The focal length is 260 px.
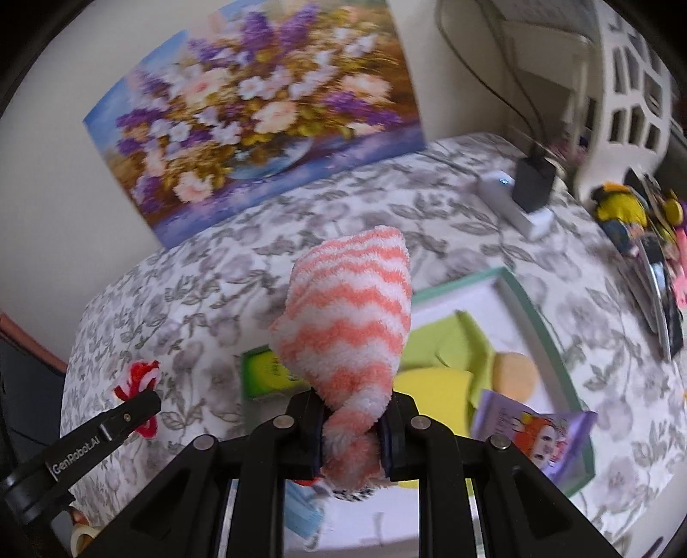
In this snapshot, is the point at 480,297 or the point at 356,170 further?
the point at 356,170

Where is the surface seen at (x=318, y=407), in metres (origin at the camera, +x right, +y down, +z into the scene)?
(-0.010, 0.037, 0.086)

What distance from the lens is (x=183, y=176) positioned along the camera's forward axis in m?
0.39

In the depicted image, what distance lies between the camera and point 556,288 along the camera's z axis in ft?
0.77

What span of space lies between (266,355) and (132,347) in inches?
13.60

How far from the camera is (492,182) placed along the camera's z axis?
1.001 feet

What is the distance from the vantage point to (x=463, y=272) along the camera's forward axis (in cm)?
27.9

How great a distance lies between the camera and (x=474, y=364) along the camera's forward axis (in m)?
0.22

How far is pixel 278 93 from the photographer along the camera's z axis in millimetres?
319

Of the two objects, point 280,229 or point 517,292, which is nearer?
point 517,292

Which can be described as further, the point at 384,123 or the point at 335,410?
the point at 384,123

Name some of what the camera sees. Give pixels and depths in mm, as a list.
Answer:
- tray [545, 339]: 193 mm
- striped sock [348, 317]: 105 mm

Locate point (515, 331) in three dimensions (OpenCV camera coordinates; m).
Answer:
(0.167, 0.029, 0.225)

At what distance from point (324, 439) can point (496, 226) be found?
0.34 m

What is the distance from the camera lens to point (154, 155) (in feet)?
1.11

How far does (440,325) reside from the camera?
251 mm

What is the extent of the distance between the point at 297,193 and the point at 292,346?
409mm

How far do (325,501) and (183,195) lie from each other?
1.787 ft
